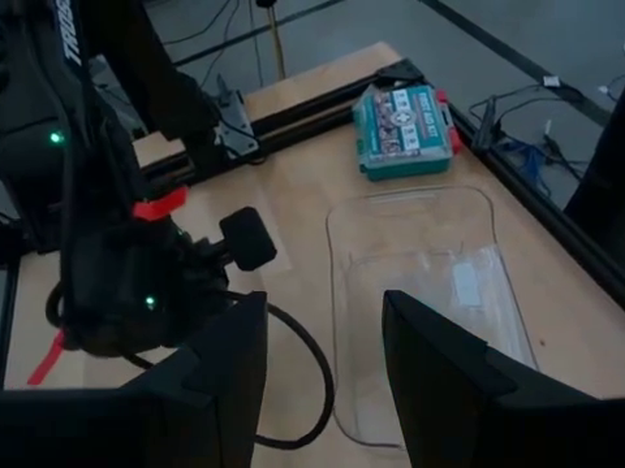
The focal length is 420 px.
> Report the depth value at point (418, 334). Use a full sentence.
Measured from the camera, point (418, 334) is 0.079 metres away.
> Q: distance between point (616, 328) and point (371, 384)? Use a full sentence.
The Euclidean distance from point (616, 328) to point (371, 384) measures 0.253 metres.
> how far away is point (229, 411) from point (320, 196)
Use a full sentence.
The vector from point (320, 196) to point (229, 411) has a length of 0.566 metres.
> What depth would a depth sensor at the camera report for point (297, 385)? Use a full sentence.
The picture puts point (297, 385) at a depth of 0.466 metres.
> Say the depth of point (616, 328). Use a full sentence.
The camera depth at point (616, 328) is 0.448 metres.
